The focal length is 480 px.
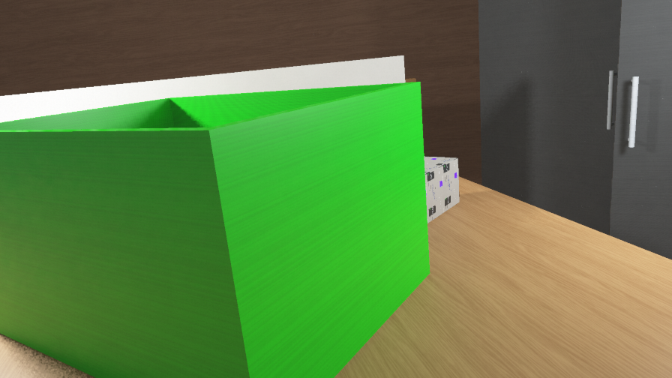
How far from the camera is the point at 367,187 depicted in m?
0.42

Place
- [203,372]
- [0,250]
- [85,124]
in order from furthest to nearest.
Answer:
[85,124], [0,250], [203,372]

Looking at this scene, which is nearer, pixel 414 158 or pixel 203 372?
pixel 203 372

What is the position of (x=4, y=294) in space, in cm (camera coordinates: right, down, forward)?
(-33.6, 10.7, 49.0)

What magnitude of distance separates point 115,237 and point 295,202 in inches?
5.29

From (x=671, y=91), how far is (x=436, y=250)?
72.9cm

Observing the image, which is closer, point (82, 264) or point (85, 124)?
point (82, 264)

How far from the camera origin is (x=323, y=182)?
367 mm

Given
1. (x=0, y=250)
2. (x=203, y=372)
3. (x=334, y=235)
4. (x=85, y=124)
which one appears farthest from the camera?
(x=85, y=124)

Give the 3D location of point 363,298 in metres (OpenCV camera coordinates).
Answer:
(0.024, 0.097, 0.431)

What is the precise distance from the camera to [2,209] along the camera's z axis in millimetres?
438

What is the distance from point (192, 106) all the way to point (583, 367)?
56.7 cm

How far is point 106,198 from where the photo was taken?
0.34m

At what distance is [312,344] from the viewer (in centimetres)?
36.7

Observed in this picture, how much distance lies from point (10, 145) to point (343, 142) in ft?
0.89

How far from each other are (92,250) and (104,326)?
0.225 feet

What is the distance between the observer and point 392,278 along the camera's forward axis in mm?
480

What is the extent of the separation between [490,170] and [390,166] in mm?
1226

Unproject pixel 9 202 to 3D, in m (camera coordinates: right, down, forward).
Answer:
(-0.288, 0.012, 0.427)

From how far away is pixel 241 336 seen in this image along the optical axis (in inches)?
11.89

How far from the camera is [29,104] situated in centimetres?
98.3

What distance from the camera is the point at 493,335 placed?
435 mm

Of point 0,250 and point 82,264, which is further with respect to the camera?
point 0,250
